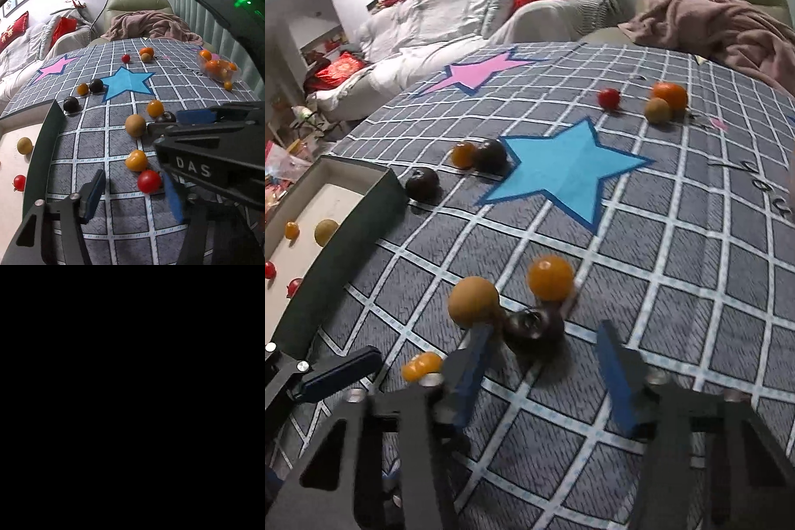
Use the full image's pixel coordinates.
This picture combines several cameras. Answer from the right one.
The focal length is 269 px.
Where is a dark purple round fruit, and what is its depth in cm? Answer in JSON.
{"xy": [534, 326], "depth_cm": 11.1}
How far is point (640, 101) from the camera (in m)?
0.238
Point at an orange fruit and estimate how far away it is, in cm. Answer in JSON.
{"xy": [551, 278], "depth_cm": 12.8}
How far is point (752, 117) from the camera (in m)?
0.213
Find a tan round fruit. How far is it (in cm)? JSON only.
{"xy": [474, 301], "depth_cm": 12.2}
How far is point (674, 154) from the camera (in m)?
0.185
